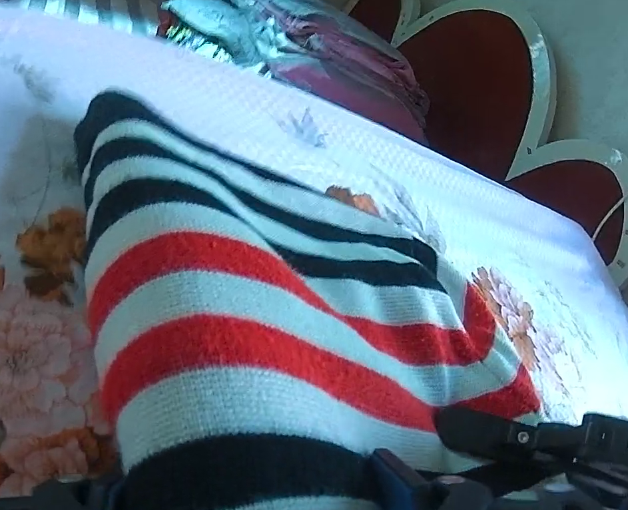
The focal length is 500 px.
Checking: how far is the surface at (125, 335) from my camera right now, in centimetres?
about 12.4 cm
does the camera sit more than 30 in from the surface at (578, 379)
no
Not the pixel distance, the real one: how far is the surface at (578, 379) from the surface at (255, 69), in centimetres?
about 78.5 cm
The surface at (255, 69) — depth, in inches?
about 36.5 in
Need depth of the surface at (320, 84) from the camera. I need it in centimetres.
about 91.0 cm
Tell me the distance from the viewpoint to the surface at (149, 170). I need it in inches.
about 6.7 in
